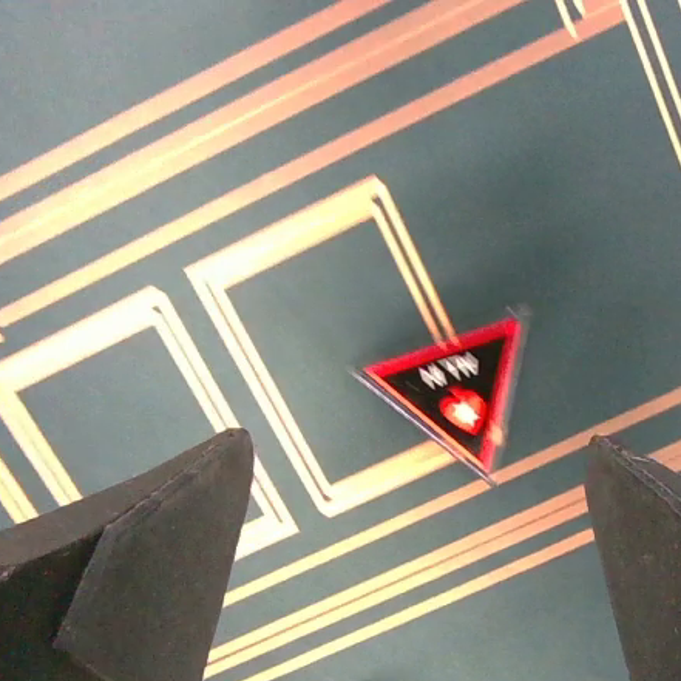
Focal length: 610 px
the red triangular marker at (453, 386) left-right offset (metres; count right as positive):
0.011
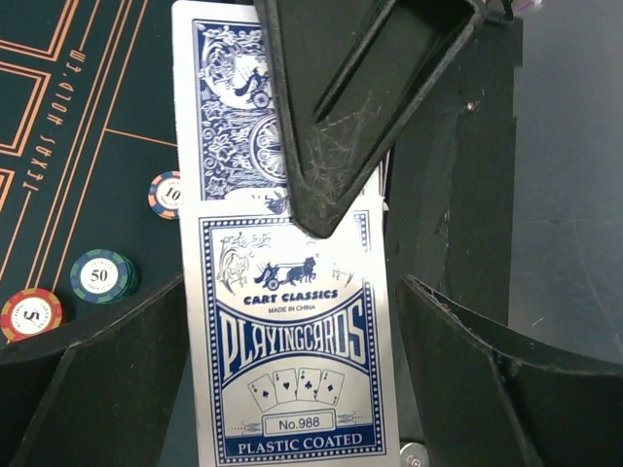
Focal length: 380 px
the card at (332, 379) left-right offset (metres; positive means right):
0.013
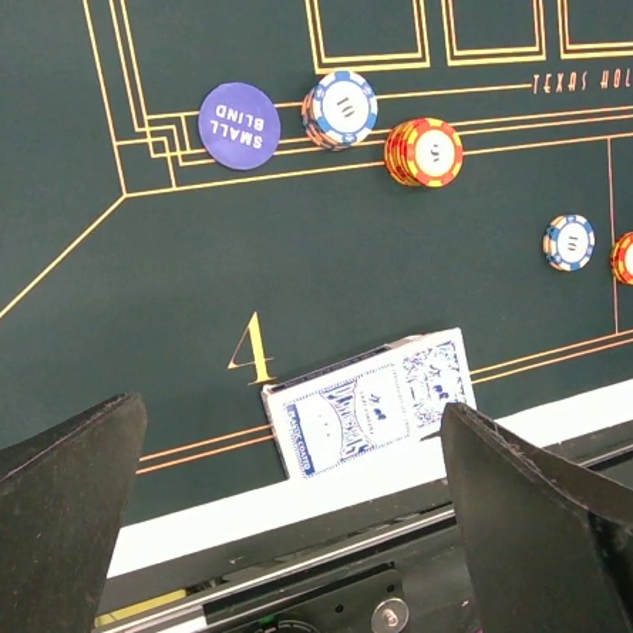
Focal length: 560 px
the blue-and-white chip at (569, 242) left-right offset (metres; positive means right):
0.191
